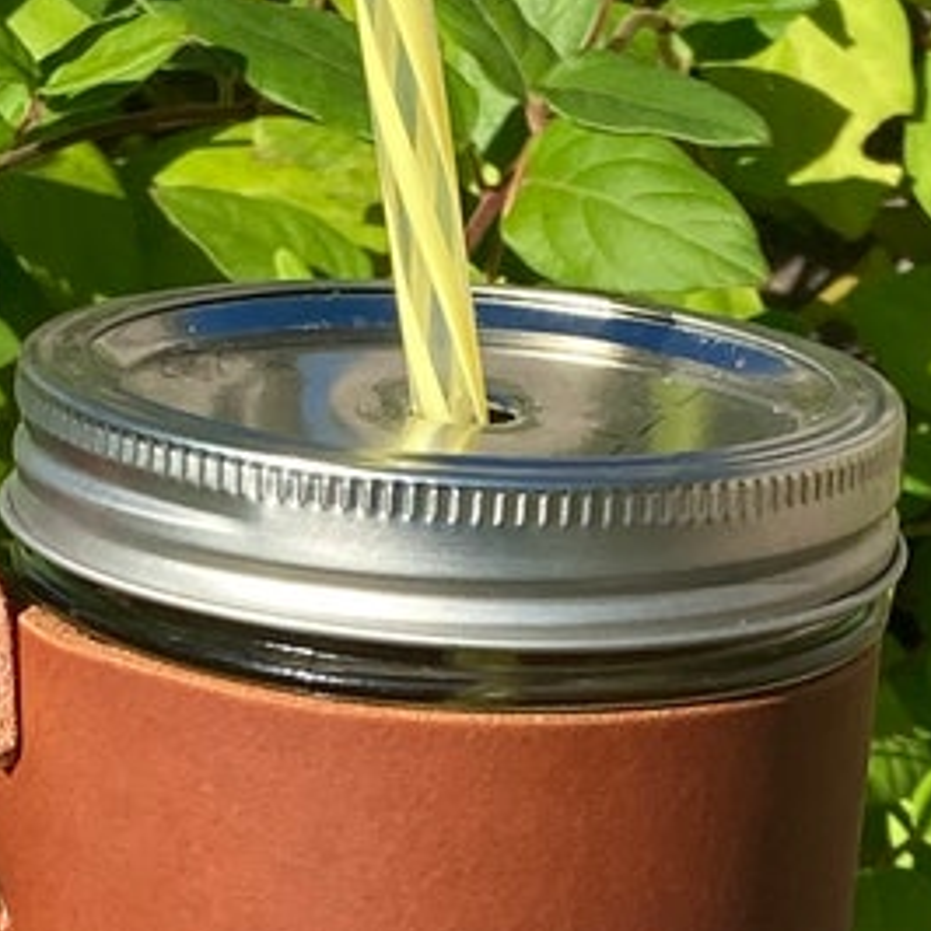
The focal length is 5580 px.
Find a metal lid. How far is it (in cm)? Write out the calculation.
Location: (477, 523)
Edge pixels: (22, 439), (890, 502)
Size in the image = sqrt((890 - 22)^2 + (502 - 439)^2) = 870 px
Real size ≈ 8.3 cm
Distance from the camera = focal length * real size / size in the image = 5580 * 8.3 / 870 = 53.2 cm
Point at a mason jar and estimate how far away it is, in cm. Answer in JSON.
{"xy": [446, 642], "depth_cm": 52.1}
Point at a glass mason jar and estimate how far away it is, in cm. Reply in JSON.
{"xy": [446, 614], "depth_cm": 51.9}
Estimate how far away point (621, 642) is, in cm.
52.4
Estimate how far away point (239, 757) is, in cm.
53.2
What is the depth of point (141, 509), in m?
0.529
